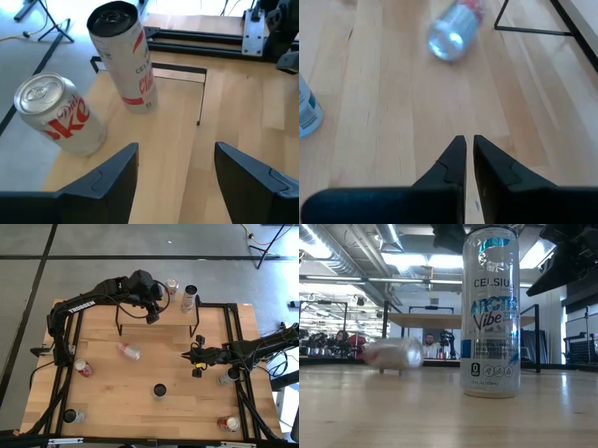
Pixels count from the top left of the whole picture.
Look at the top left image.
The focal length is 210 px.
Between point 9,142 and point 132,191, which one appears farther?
point 9,142

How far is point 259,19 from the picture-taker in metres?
0.57

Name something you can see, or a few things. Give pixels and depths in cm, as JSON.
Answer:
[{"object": "tall white-and-red can", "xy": [125, 56], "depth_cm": 21.6}, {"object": "Diet Coke can", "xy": [62, 113], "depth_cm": 22.6}]

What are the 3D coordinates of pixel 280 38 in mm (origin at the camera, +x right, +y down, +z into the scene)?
(300, -169, 461)

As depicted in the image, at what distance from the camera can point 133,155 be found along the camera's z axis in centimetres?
8.8

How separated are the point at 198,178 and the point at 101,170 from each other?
369mm

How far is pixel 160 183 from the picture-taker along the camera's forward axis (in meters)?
0.27

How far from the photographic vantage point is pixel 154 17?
65.6 cm

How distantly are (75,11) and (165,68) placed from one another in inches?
90.34

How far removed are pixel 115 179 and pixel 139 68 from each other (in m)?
0.19

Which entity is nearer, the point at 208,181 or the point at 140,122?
the point at 140,122

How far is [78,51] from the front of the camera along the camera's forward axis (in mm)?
1909

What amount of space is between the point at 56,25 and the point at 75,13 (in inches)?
11.52

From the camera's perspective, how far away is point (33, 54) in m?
1.97

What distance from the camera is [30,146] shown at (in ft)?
4.46

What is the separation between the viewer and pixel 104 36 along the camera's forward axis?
0.657 feet

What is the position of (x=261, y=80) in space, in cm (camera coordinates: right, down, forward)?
(27.5, -7.8, 49.7)

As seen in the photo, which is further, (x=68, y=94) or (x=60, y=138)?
(x=60, y=138)
